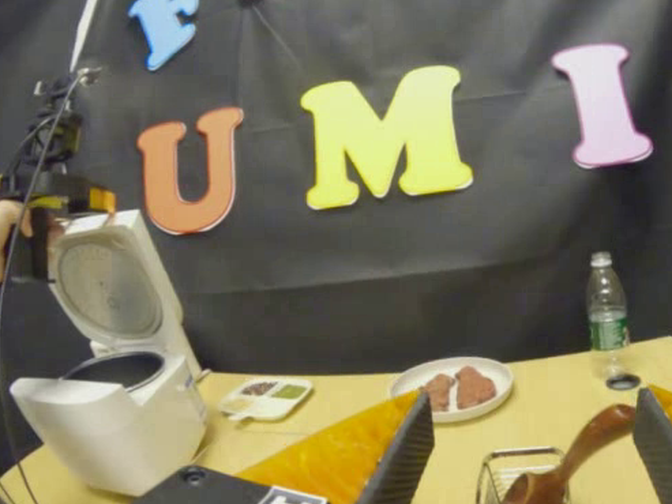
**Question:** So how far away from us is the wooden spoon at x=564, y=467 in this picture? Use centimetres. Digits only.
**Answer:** 26.7

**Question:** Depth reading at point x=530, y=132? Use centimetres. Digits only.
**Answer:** 77.2

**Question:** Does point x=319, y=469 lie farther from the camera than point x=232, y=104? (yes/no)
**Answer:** No.

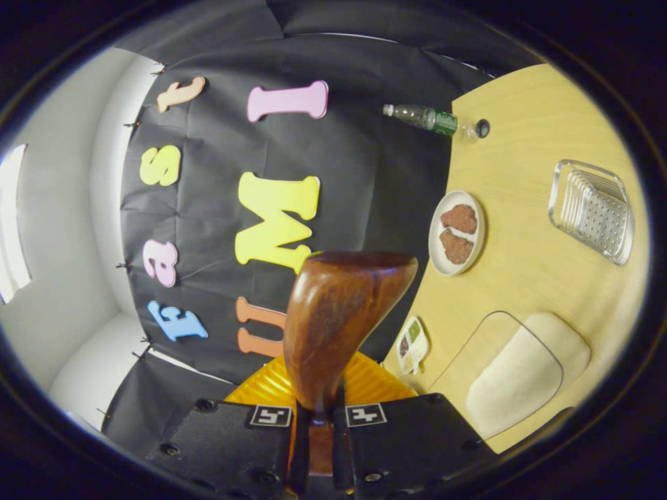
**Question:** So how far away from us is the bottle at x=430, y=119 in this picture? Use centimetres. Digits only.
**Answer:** 36.0

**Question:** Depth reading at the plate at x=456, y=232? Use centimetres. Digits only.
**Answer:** 48.8

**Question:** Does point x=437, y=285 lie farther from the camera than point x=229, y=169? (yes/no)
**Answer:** No.

